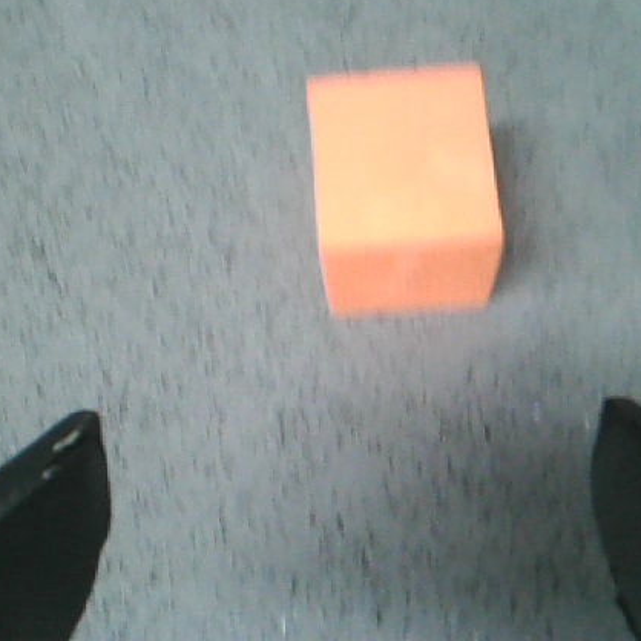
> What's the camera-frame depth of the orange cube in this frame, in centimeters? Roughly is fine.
24
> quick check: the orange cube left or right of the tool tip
right
